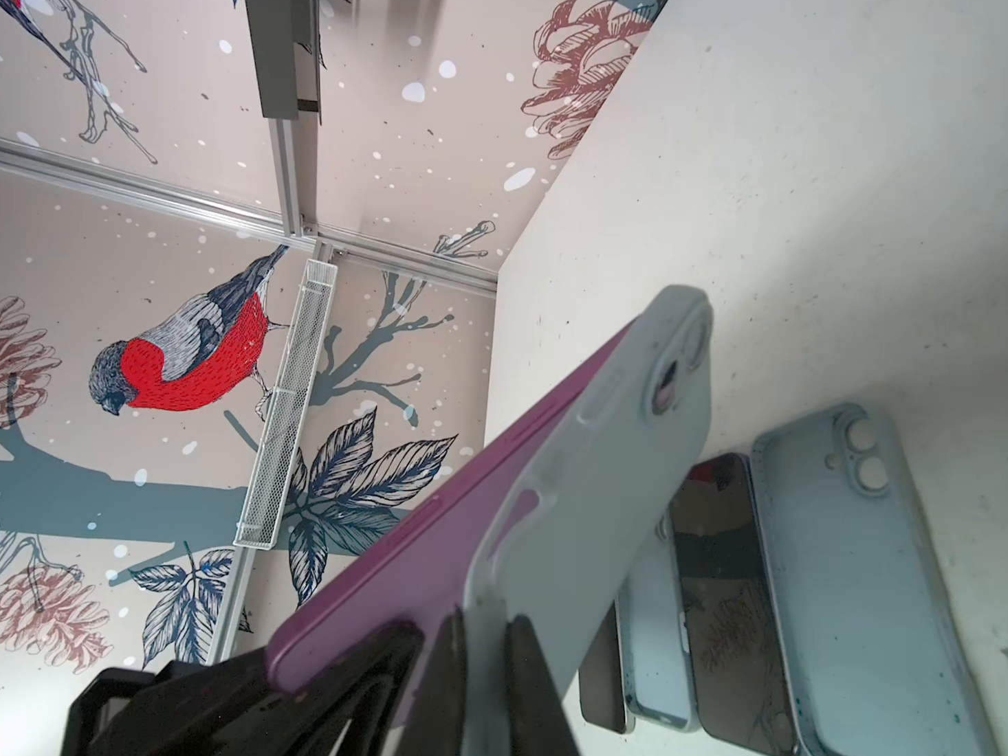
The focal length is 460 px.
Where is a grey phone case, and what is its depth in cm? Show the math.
Location: (889, 708)
Edge pixels: (781, 643), (944, 591)
Span in pixels = sqrt((944 - 781)^2 + (643 - 591)^2) = 171 px
Physical span ≈ 7.7 cm
Distance = focal length * physical span / span in pixels = 460 * 7.7 / 171 = 20.7 cm
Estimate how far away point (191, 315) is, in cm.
82.4
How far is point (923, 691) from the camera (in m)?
0.185
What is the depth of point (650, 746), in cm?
32.1
